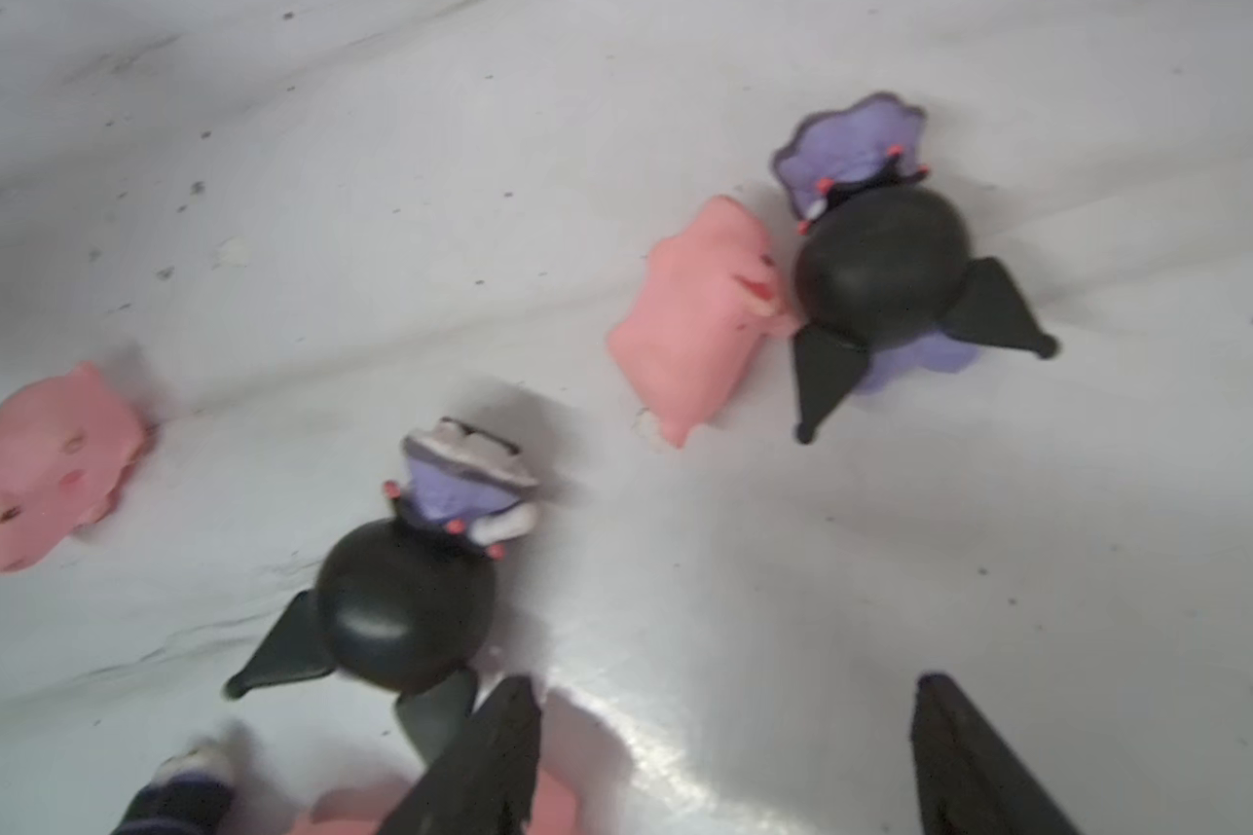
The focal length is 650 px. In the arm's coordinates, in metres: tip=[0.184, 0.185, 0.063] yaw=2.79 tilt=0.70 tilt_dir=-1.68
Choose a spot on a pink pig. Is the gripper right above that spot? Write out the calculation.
Pink pig: pixel (32, 479)
Spot straight below the gripper: (761, 629)
Offset right in the picture ≈ -0.178 m
Offset up in the picture ≈ 0.032 m
Picture right, in the arm's axes = (cos(yaw), sin(yaw)) = (cos(2.79), sin(2.79)) = (-0.939, 0.344)
Picture up, in the arm's axes = (-sin(yaw), cos(yaw)) = (-0.344, -0.939)
Move = offset right × picture right + offset up × picture up = -0.178 × (-0.939, 0.344) + 0.032 × (-0.344, -0.939) = (0.156, -0.091) m
Target = tip + move = (0.184, 0.185) + (0.156, -0.091) = (0.340, 0.094) m
Distance to move = √(0.156² + (-0.091)²) = 0.181 m
Lined up (within 0.02 m)? 0.181 ≥ 0.02, so no
